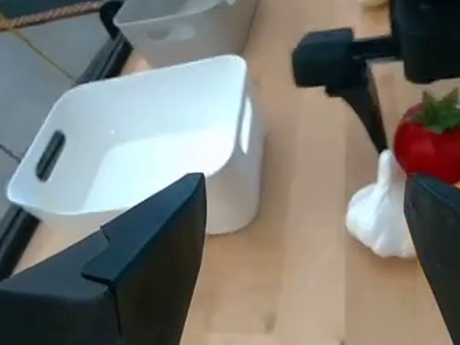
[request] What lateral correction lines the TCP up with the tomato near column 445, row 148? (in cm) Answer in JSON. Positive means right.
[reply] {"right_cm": 10.7}
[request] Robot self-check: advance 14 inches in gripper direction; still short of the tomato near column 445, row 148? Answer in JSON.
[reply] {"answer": false}
